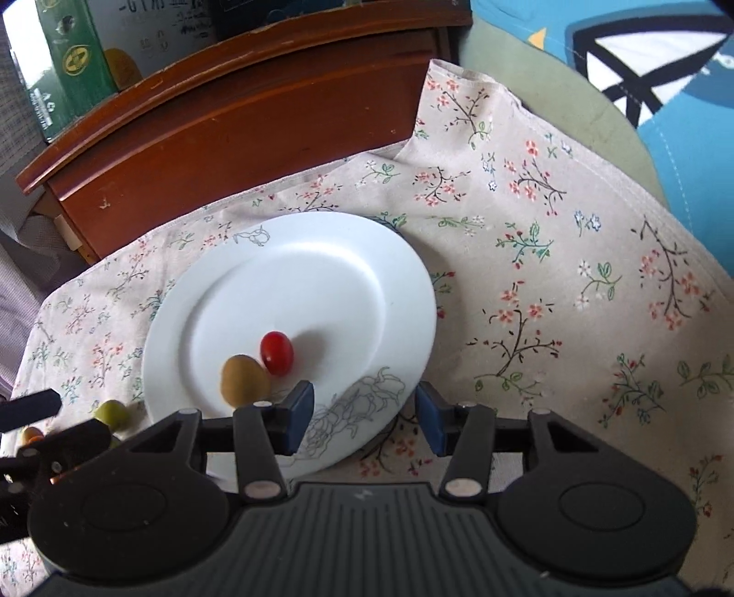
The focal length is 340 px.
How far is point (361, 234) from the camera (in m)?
0.244
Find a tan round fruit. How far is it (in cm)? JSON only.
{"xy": [246, 382], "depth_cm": 17.2}
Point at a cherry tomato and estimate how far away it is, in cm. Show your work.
Position in the image: (276, 349)
Edge pixels: (277, 331), (277, 376)
Size in pixels = 376 - 331 = 45 px
Real size ≈ 2.6 cm
Depth = focal length × real size / size in pixels = 340 × 2.6 / 45 = 19.6 cm
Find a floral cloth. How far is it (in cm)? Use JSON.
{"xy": [579, 303], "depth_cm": 18.2}
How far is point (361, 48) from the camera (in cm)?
23.2
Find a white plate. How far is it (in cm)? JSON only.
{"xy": [337, 283], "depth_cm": 23.1}
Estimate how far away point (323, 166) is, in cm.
31.8
